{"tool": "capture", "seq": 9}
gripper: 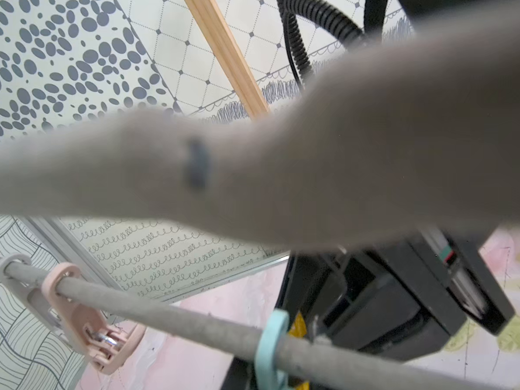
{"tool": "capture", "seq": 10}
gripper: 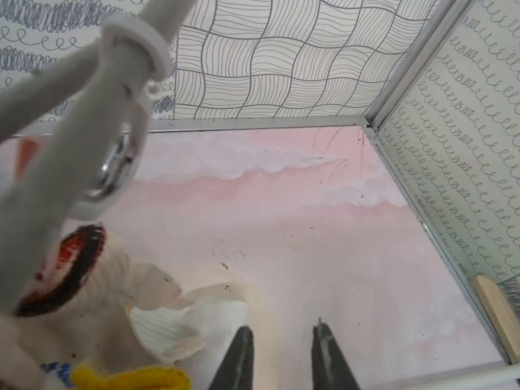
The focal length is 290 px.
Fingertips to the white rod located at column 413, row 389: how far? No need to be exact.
12 in
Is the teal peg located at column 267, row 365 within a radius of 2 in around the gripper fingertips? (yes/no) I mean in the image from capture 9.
yes
